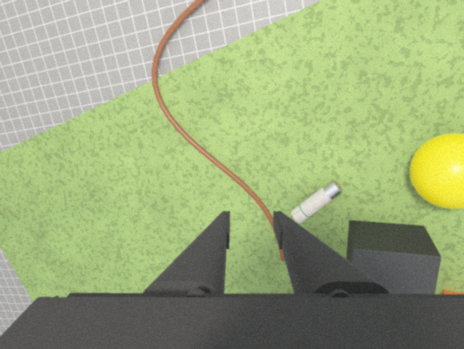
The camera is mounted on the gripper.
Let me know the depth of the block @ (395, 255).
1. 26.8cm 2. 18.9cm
1

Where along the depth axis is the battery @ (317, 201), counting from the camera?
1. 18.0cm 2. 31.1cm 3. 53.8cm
2

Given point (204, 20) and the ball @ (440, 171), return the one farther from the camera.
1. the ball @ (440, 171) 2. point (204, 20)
2

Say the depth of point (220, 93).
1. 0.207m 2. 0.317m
2

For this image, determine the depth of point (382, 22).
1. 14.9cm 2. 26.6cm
2

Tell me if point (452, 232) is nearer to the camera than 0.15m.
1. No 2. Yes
1

